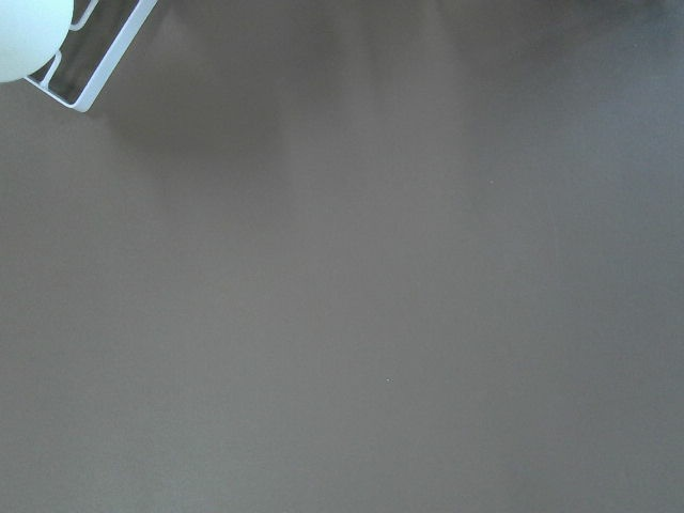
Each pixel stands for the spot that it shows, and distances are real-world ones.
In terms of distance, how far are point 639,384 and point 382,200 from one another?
0.671 ft

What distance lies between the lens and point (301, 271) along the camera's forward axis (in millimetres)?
322

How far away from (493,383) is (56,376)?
0.289 meters

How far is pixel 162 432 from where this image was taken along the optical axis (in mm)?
331

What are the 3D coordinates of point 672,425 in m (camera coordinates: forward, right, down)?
(0.321, 0.215, 0.108)

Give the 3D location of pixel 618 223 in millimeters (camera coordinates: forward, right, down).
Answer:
(314, 174, -22)

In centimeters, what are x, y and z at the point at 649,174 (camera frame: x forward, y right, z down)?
(31.1, 19.3, -5.3)

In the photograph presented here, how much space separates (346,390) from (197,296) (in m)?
0.116

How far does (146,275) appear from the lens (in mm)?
325

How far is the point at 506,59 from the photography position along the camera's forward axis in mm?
309

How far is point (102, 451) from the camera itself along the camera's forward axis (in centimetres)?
33.3

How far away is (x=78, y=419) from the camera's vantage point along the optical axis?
332 millimetres

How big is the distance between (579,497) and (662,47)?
11.50 inches

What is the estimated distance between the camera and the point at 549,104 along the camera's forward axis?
310 mm

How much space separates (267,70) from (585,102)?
0.655ft

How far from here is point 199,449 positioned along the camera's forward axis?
331 millimetres

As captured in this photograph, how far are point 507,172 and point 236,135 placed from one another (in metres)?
0.173

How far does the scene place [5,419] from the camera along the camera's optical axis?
0.334m
